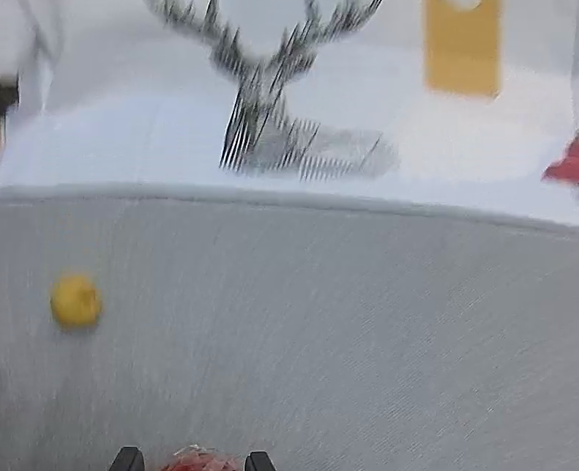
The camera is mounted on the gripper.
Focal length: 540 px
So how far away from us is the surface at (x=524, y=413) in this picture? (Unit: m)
Looks like 0.238 m.
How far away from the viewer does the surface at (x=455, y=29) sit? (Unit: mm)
Roughly 402 mm from the viewpoint.
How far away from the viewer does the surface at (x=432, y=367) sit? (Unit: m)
The camera is 0.258 m from the surface at (x=432, y=367).
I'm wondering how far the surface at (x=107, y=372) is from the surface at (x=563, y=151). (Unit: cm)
About 36.8 cm.
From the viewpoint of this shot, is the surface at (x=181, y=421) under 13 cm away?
no
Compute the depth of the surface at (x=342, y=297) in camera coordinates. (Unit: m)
Looks like 0.291 m.
